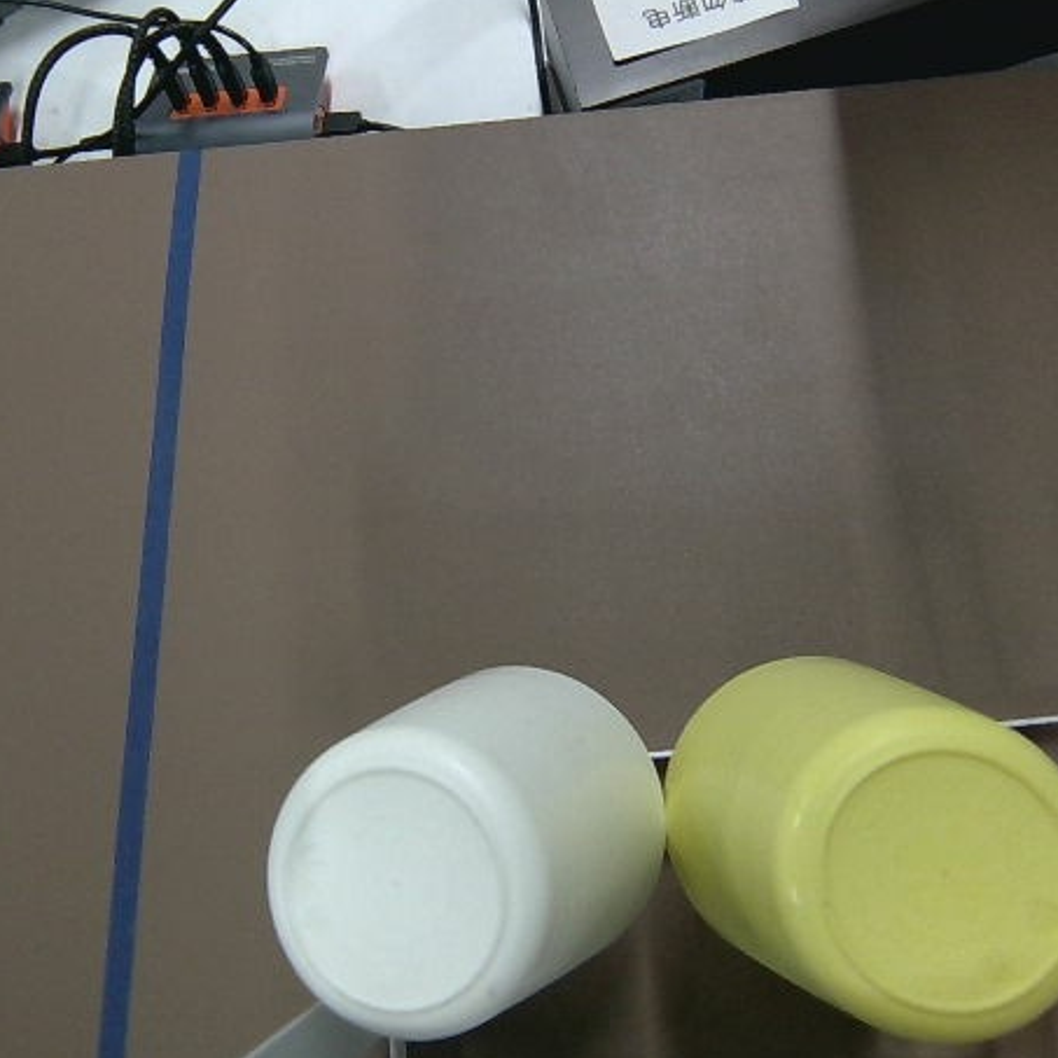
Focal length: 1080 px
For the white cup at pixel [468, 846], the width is 6 cm.
